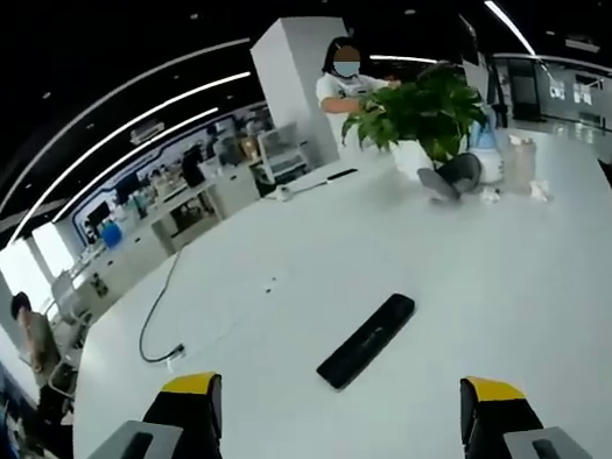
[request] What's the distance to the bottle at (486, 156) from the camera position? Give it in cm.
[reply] 46.5
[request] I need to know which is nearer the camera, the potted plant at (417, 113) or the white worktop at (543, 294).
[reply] white worktop
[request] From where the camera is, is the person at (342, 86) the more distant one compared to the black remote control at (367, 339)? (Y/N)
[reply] Y
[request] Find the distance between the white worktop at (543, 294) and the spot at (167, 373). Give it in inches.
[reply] 24.0
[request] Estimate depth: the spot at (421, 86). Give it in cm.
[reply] 48.3
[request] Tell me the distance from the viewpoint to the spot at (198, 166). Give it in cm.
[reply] 302.5
